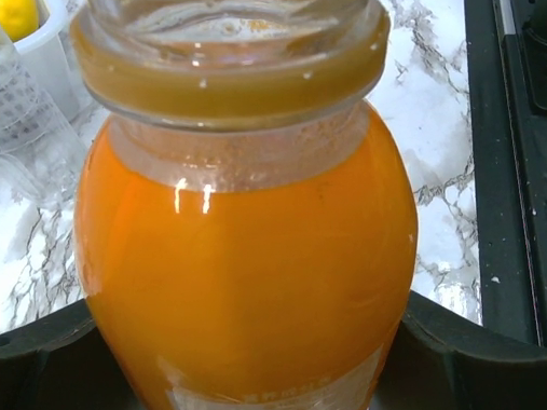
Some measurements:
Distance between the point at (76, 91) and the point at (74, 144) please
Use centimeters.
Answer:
About 11.9 centimeters.
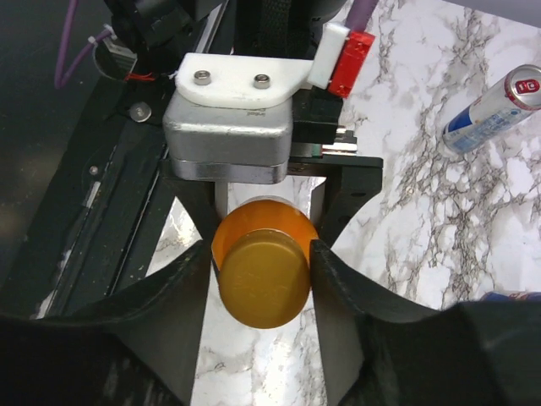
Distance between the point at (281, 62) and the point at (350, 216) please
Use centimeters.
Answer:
About 10.5 centimeters.
